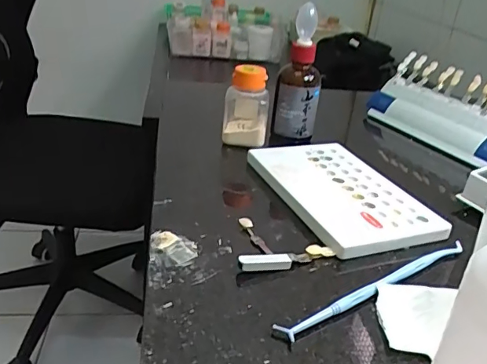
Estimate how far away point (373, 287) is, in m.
0.290
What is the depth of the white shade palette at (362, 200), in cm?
38.8
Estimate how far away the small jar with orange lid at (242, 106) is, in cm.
46.1
